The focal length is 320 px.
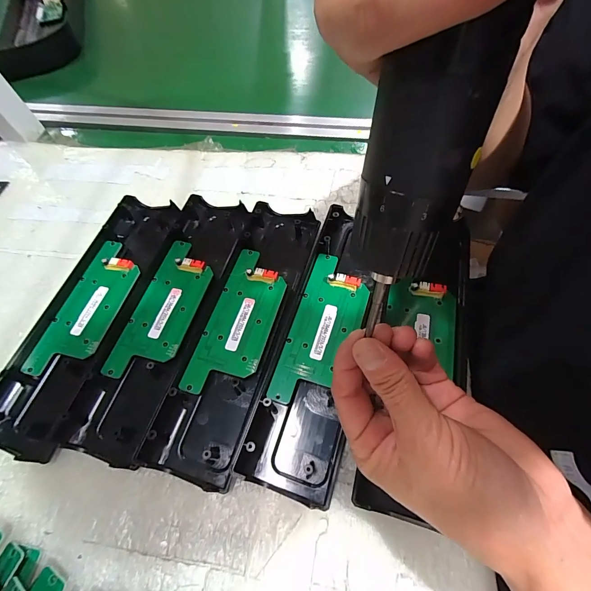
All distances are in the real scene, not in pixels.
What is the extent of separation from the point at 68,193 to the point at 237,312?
0.912 ft

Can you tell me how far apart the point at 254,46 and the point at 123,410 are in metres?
1.204

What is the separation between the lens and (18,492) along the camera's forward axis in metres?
0.232

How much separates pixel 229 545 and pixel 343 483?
0.084 metres

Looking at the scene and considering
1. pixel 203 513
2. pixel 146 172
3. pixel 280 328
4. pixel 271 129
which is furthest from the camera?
pixel 271 129

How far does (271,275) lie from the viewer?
0.288 m

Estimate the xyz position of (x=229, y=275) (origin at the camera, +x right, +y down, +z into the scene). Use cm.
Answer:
(-6.1, -1.8, 29.6)

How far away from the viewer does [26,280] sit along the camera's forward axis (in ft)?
1.072

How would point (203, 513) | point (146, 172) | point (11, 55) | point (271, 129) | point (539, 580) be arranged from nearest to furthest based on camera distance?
point (539, 580) → point (203, 513) → point (146, 172) → point (271, 129) → point (11, 55)

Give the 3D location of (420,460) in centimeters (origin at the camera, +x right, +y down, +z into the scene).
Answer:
(5.4, 7.1, 13.7)

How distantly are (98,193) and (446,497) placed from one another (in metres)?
0.432

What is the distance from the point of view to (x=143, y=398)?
252 millimetres

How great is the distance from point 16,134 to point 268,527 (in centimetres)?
56.3

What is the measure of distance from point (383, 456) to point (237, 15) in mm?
1203

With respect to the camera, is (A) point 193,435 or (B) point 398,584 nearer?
(B) point 398,584

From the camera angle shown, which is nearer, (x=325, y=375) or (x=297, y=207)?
(x=325, y=375)

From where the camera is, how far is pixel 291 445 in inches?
9.06

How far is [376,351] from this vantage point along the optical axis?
5.89 inches

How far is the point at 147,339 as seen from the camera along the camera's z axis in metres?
0.272

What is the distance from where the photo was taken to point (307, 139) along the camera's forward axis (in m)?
0.414

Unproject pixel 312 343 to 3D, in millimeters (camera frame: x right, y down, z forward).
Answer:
(14, 39, 260)

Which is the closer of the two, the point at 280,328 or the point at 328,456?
the point at 328,456

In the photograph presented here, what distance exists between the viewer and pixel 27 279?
32.7cm
